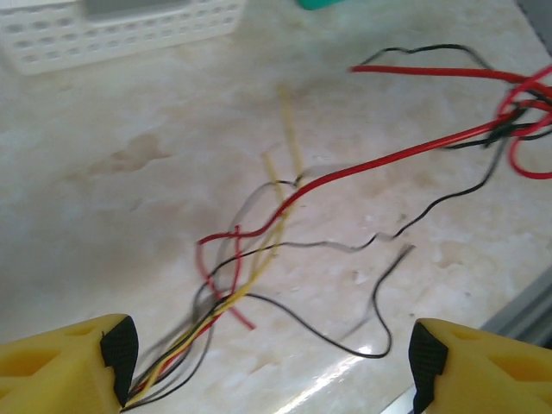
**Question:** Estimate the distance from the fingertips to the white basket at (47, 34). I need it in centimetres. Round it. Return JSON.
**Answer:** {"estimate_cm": 25}

